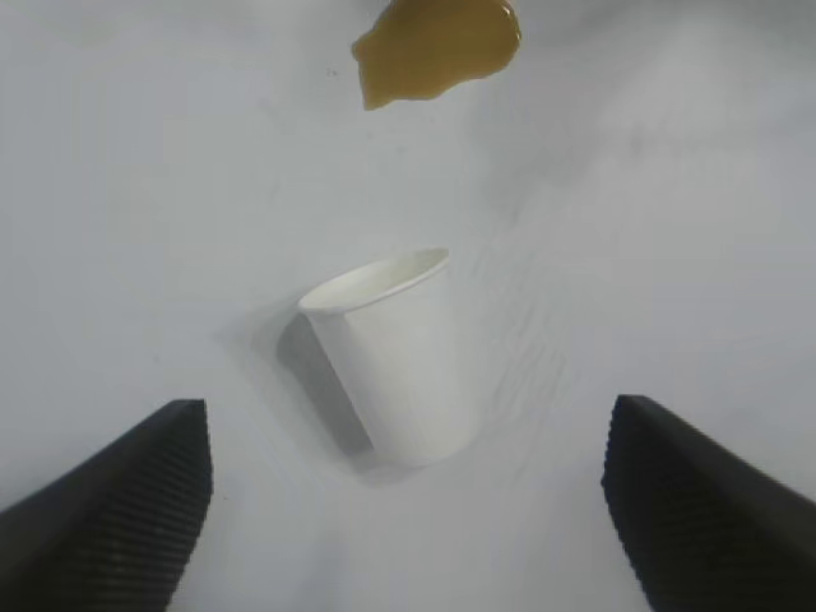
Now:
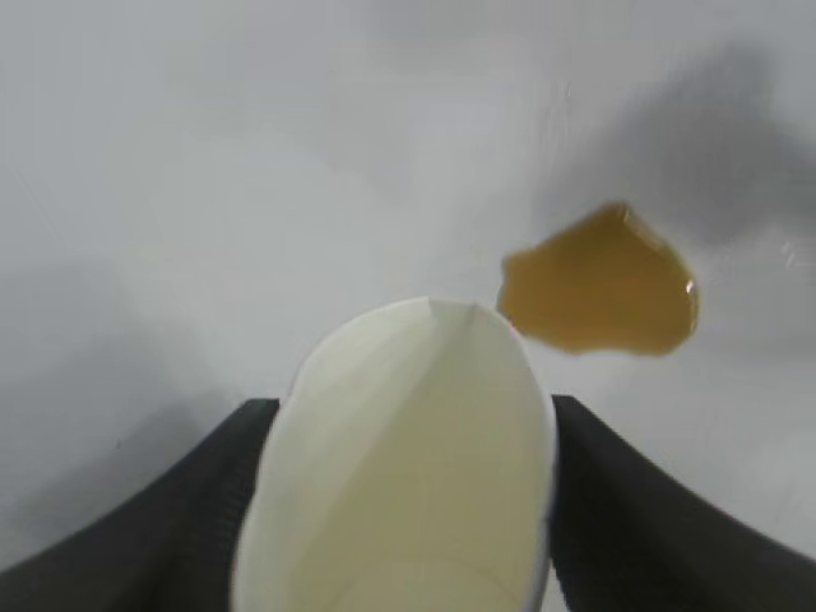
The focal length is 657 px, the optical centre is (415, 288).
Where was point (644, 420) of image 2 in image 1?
[513, 130]
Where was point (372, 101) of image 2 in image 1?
out of view
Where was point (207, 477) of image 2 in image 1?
on the gripper
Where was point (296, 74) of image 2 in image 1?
out of view
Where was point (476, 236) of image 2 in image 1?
[323, 35]
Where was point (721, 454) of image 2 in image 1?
[582, 133]
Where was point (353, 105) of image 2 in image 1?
out of view
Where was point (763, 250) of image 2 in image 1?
out of view
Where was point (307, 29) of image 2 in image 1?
out of view
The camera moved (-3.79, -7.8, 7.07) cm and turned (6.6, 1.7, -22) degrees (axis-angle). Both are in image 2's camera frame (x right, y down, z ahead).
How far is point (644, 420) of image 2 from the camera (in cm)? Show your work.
In image 1: (513, 130)
Lens distortion: small
With the camera's turn undone = (513, 130) rotated by (-6.6, -1.7, 22) degrees = (529, 250)
Parallax in y = 250 - 420 = -170 px
Pixels from centre = 250 - 288 = -38 px
Depth = (focal length · move down - pixels from centre · move ahead) / parallax = (657 · (-7.8) - (-38) · 7.07) / (-170) = (-5124.6 - (-268.66)) / (-170) = -4855.94 / (-170) = 28.6 cm
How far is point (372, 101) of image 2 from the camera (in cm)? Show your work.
In image 1: out of view, so can't triangulate
Depth by eye ≈ 27.4 cm
